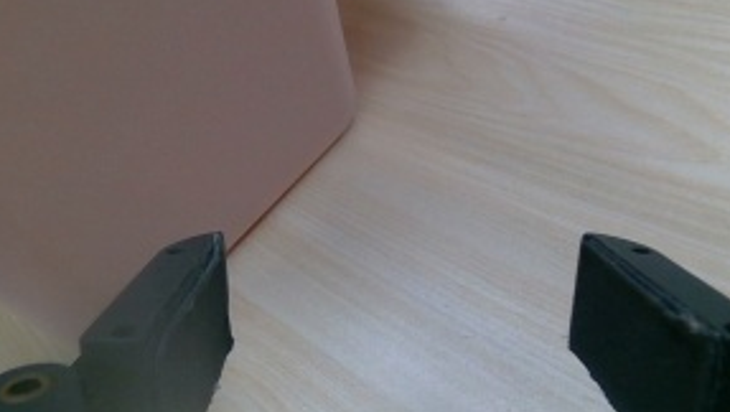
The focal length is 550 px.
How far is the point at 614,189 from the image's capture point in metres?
0.19

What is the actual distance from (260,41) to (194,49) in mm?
24

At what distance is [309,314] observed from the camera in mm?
182

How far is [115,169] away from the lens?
5.75 inches

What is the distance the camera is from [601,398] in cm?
15.0

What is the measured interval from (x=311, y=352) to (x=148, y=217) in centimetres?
6.5

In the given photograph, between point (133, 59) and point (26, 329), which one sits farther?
point (26, 329)

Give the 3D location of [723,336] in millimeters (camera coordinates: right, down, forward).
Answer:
(43, 16, 67)

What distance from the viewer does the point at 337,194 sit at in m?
0.21

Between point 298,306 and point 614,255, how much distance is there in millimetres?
116

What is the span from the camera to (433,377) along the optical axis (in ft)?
0.53

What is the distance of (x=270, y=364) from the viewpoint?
0.17 metres

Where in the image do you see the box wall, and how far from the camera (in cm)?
(69, 120), 13.0 cm

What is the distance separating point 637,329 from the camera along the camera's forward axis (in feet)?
0.27

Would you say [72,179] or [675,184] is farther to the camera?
[675,184]

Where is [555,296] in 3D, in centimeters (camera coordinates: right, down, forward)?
(5.8, 2.8, 17.0)

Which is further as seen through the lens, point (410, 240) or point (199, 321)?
point (410, 240)

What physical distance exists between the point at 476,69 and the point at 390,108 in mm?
40
